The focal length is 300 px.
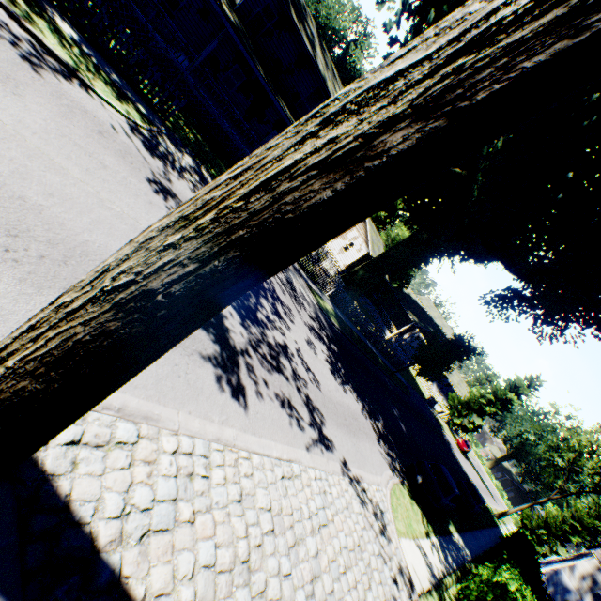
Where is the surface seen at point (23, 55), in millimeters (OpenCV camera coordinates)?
(-6320, -5590, 6867)

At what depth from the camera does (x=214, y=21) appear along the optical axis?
19.1 m

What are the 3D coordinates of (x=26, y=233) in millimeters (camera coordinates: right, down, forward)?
(-4096, -1005, 4496)

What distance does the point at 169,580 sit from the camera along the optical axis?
3570 mm

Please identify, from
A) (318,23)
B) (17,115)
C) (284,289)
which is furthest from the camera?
(318,23)

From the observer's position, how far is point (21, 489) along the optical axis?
2.93m

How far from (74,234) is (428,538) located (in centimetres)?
1557

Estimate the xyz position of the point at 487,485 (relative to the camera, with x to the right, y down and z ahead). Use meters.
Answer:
(35.26, 34.73, 56.56)

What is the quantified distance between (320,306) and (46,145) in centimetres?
1421

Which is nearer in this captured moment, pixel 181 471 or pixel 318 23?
pixel 181 471

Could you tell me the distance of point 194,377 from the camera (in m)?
5.83

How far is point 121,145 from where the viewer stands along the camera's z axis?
27.6 feet

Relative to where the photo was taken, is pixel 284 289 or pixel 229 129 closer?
pixel 284 289

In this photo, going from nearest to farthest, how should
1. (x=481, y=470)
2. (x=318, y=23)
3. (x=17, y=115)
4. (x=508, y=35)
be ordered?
(x=508, y=35) < (x=17, y=115) < (x=481, y=470) < (x=318, y=23)

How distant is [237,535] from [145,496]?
1721 mm

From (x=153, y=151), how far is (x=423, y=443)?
2488cm

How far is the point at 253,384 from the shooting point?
7.46m

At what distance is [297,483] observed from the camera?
6727 mm

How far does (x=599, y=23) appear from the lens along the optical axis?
3.96ft

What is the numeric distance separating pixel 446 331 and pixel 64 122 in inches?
2528

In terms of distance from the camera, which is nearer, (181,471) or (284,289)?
(181,471)

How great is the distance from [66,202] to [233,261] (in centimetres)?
578

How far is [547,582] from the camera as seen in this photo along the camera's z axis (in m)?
30.6
